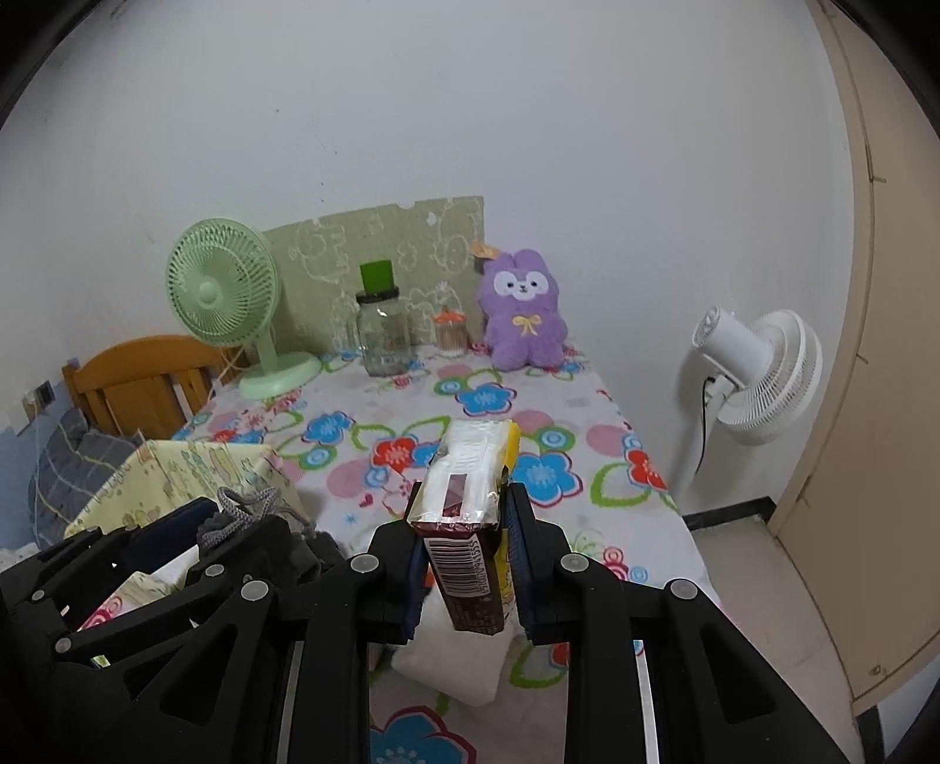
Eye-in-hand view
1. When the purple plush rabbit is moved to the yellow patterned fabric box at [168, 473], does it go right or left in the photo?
left
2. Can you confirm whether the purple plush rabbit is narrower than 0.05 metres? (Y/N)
N
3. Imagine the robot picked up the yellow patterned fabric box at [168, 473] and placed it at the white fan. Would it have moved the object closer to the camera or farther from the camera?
farther
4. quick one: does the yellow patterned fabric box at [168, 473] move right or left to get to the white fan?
right
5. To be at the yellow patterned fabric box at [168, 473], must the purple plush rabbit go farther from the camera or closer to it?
closer
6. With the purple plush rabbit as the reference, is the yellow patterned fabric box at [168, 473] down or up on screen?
down
